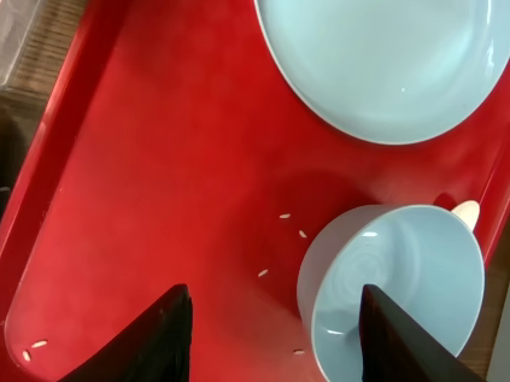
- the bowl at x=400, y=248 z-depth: 26.6 cm.
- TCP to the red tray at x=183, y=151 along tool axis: 12.0 cm.
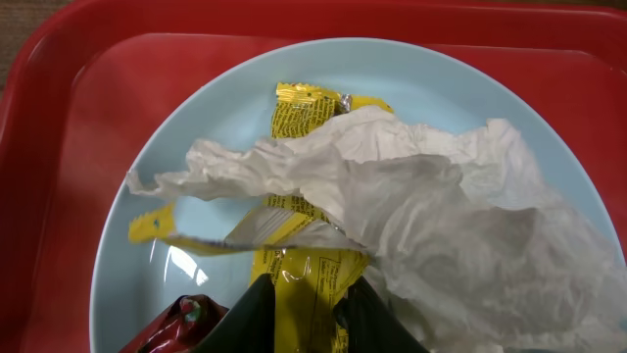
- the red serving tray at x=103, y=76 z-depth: 14.3 cm.
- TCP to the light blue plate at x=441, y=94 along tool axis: 6.7 cm.
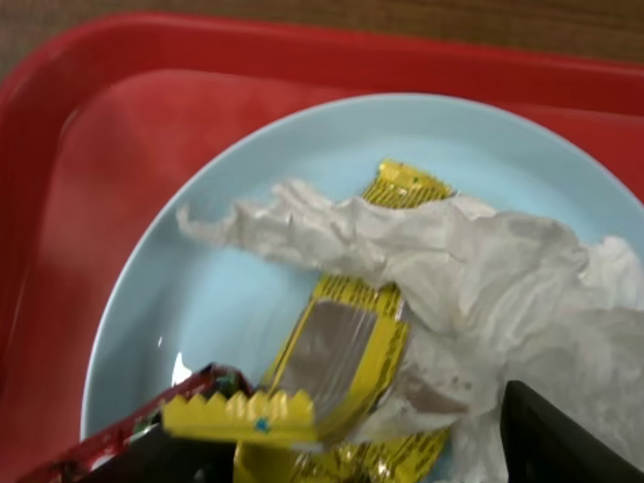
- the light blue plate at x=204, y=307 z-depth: 14.2 cm.
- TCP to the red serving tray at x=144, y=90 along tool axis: 9.8 cm.
